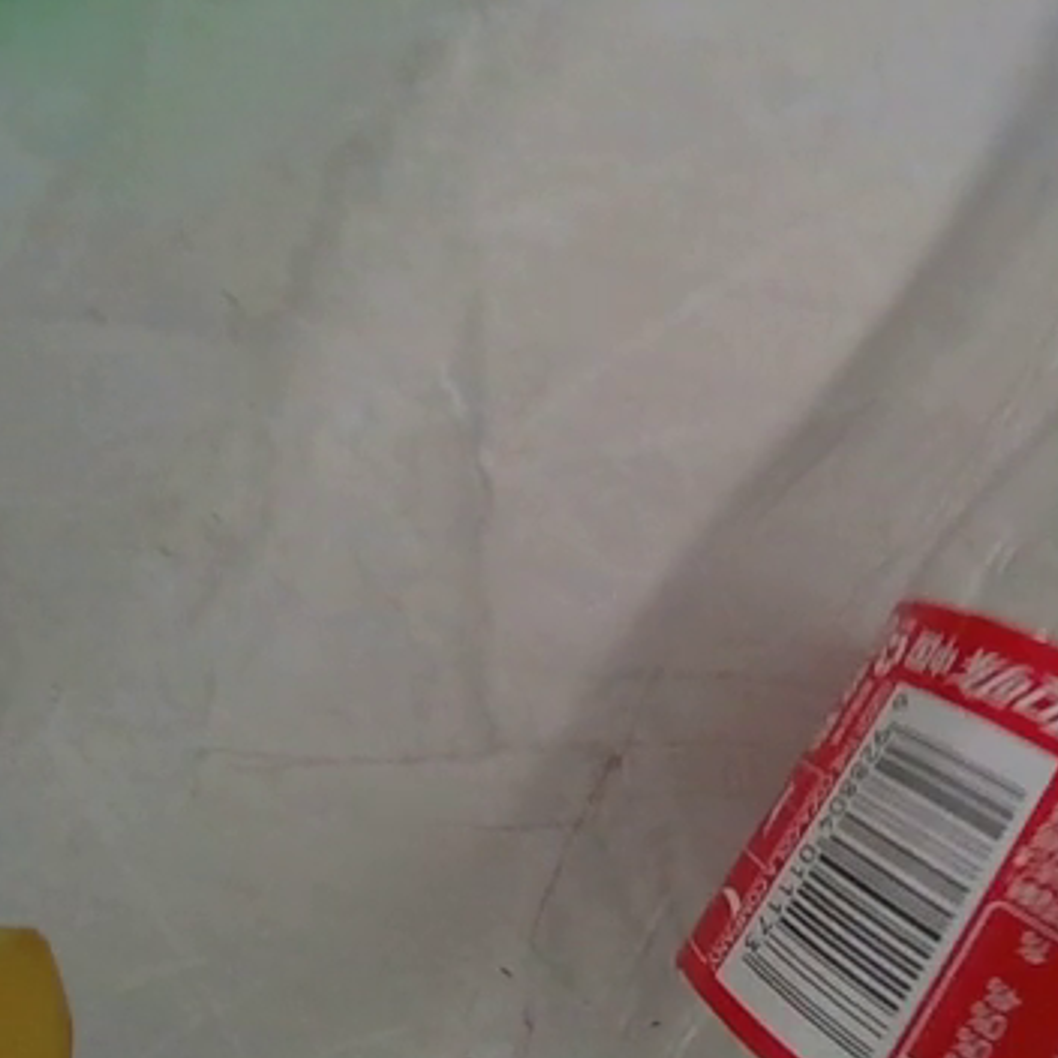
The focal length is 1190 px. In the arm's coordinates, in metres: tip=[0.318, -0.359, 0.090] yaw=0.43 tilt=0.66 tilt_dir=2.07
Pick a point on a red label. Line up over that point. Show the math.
Red label: pixel (996, 921)
Spot straight below the gripper: (668, 955)
Gap right in the picture ≈ 0.028 m
Gap up in the picture ≈ 0.005 m
Picture right, in the arm's axes = (cos(yaw), sin(yaw)) = (cos(0.43), sin(0.43)) = (0.909, 0.417)
Picture up, in the arm's axes = (-sin(yaw), cos(yaw)) = (-0.417, 0.909)
Move = gap right × picture right + gap up × picture up = 0.028 × (0.909, 0.417) + 0.005 × (-0.417, 0.909) = (0.023, 0.016) m
Goal = tip + move = (0.318, -0.359) + (0.023, 0.016) = (0.341, -0.343) m
Length of the move = √(0.023² + 0.016²) = 0.028 m
Already lined up (within 0.02 m)? 0.028 ≥ 0.02, so no
